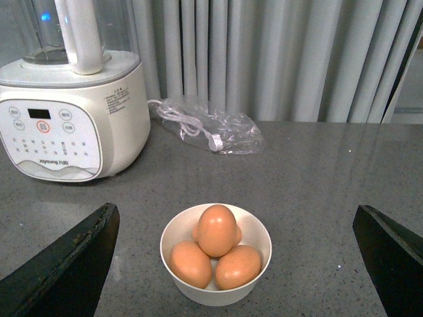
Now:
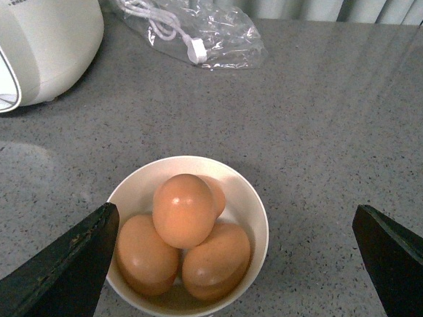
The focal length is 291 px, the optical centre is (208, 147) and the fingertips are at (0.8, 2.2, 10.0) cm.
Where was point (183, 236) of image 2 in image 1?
[216, 245]
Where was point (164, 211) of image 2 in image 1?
[203, 230]
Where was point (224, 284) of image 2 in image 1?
[244, 277]
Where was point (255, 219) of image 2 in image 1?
[263, 245]
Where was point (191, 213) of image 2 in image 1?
[222, 229]
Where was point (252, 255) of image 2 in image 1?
[262, 264]
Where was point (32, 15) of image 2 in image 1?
[117, 119]
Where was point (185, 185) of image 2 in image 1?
[218, 211]
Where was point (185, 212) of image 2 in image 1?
[218, 228]
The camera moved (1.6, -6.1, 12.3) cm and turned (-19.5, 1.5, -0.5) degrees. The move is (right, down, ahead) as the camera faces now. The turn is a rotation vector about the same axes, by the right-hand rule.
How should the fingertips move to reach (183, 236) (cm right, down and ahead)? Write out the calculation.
In image 1: (216, 245)
Lens distortion: small
With the camera's turn undone = (216, 245) rotated by (19.5, -1.5, 0.5) degrees = (208, 142)
Parallax in y = 142 - 236 = -94 px
Pixels from centre = 142 - 147 = -5 px
Depth = (focal length × move down - pixels from centre × move ahead) / parallax = (291 × (-6.1) - (-5) × 12.3) / (-94) = (-1775.1 - (-61.5)) / (-94) = -1713.6 / (-94) = 18.2 cm
Right of the camera = (x - centre x) × depth / focal length = (183 - 208) × 18.2 / 291 = -1.6 cm
Down from the camera = (y - centre y) × depth / focal length = (236 - 147) × 18.2 / 291 = 5.6 cm
From the fingertips = (right, down, depth) - fingertips = (-1.6, 5.6, 18.2) - (0.8, 2.2, 10.0) = (-2.4, 3.4, 8.2) cm
Is that point where the fingertips would close? no
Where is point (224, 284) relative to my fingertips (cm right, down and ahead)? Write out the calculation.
In image 1: (244, 277)
Lens distortion: small
With the camera's turn undone = (244, 277) rotated by (19.5, -1.5, 0.5) degrees = (233, 170)
Parallax in y = 170 - 284 = -114 px
Pixels from centre = 170 - 147 = 23 px
Depth = (focal length × move down - pixels from centre × move ahead) / parallax = (291 × (-6.1) - 23 × 12.3) / (-114) = (-1775.1 - 282.9) / (-114) = -2058 / (-114) = 18.1 cm
Right of the camera = (x - centre x) × depth / focal length = (224 - 208) × 18.1 / 291 = 1.0 cm
Down from the camera = (y - centre y) × depth / focal length = (284 - 147) × 18.1 / 291 = 8.5 cm
From the fingertips = (right, down, depth) - fingertips = (1.0, 8.5, 18.1) - (0.8, 2.2, 10.0) = (0.2, 6.3, 8.1) cm
Is that point where the fingertips would close? no
